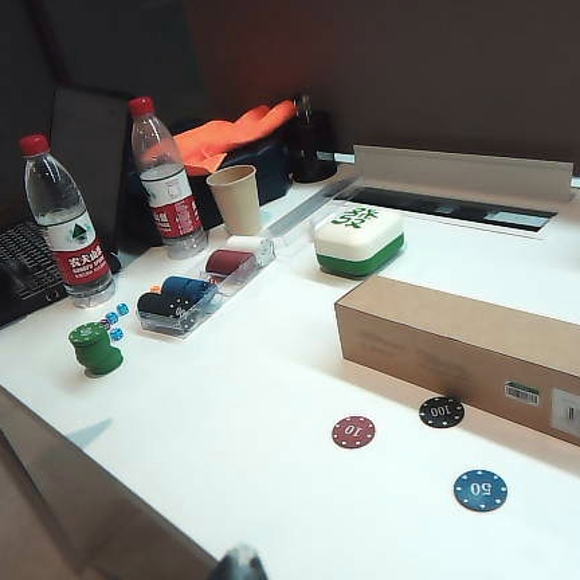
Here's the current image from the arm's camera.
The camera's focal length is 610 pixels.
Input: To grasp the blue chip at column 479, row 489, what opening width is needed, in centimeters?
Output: It's about 3.8 cm across.
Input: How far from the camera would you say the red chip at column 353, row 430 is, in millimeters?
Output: That's 540 mm.
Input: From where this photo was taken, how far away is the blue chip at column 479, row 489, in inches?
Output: 18.1 in or so.
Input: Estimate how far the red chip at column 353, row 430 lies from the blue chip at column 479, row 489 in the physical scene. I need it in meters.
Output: About 0.122 m.
